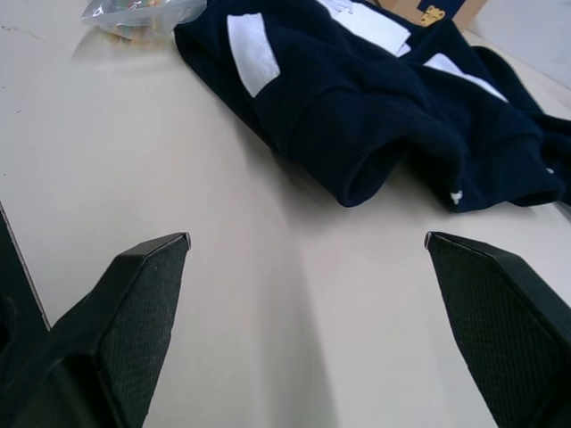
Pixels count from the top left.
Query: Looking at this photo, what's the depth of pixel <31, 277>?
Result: 12.5 centimeters
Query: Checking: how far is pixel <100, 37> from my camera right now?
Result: 23.6 centimeters
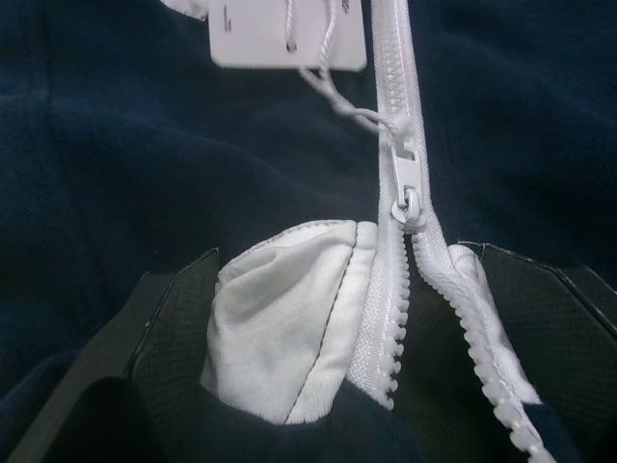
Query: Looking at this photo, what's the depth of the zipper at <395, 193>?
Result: 10.2 centimeters
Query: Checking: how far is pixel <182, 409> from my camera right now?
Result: 7.3 centimeters
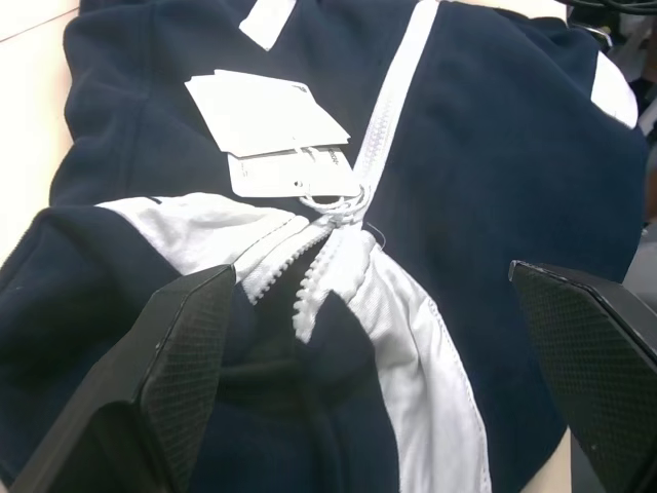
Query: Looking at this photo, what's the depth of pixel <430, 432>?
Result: 13.3 centimeters
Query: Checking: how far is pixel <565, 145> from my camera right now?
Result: 19.3 centimeters
